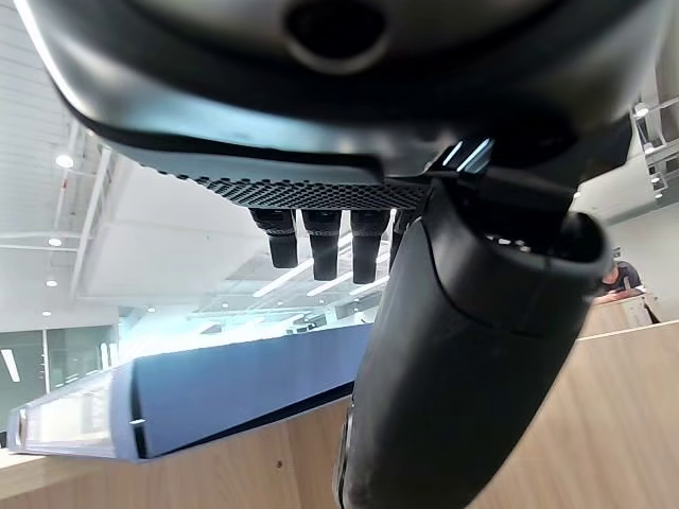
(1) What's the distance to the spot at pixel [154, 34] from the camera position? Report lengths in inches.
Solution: 1.6 in
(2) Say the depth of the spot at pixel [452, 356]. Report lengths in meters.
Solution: 0.060 m
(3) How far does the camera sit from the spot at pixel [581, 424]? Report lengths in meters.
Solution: 0.319 m
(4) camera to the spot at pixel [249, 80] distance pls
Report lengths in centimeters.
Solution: 4.6 cm
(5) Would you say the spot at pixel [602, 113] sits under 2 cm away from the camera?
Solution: no
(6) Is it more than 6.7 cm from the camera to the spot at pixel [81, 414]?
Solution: yes
